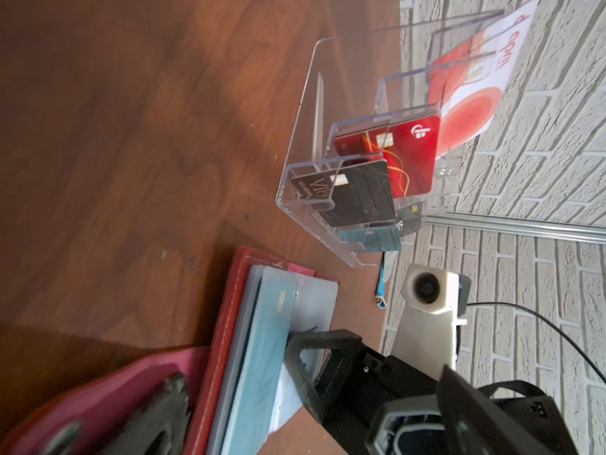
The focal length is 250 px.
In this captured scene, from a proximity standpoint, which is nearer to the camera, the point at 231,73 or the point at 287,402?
the point at 231,73

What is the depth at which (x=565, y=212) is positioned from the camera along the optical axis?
65.8cm

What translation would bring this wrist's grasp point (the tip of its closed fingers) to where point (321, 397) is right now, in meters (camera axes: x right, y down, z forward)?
(0.010, 0.062, 0.088)

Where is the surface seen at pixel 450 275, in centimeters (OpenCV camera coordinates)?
(10.4, 3.2, 17.4)

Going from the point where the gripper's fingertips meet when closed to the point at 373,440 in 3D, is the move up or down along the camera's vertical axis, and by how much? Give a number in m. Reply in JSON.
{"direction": "down", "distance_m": 0.034}

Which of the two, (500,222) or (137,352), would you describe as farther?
(500,222)

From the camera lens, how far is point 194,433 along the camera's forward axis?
0.314 ft

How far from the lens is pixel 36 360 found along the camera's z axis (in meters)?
0.063

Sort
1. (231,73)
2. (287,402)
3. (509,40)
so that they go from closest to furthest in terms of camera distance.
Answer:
1. (231,73)
2. (509,40)
3. (287,402)

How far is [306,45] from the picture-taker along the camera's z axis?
15.8 cm

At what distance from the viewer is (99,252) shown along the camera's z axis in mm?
73

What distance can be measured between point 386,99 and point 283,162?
2.54 inches

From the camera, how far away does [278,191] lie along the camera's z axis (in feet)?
0.485

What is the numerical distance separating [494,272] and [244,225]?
0.859m

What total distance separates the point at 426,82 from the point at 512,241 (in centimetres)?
84.3

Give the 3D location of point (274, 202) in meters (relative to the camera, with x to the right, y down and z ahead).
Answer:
(-0.016, -0.013, 0.146)

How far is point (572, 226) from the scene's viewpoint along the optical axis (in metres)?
0.688

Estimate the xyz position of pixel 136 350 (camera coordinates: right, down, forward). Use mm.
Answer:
(-54, 38, 84)

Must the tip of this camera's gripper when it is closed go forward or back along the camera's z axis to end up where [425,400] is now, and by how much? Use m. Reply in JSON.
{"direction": "forward", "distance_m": 0.029}

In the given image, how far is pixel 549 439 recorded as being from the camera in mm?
155

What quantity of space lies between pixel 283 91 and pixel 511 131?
59.1 centimetres

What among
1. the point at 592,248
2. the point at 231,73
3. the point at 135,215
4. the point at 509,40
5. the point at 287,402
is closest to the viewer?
the point at 135,215

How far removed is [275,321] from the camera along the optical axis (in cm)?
13.2

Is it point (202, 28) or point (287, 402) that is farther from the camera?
point (287, 402)

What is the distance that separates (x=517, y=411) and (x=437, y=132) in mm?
195

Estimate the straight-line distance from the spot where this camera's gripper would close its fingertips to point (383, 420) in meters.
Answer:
0.045

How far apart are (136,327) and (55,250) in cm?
3.2
